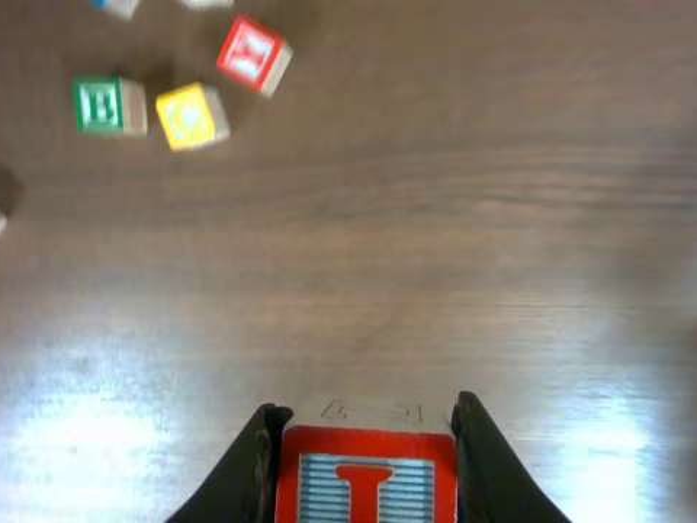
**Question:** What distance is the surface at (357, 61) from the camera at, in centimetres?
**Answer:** 29.8

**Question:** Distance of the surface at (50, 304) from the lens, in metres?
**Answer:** 0.356

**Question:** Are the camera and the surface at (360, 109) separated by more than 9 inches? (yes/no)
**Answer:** Yes.

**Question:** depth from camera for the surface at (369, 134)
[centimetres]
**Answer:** 30.8

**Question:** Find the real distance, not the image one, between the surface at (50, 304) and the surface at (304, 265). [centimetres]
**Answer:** 19.8

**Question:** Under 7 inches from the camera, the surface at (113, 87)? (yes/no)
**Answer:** No.

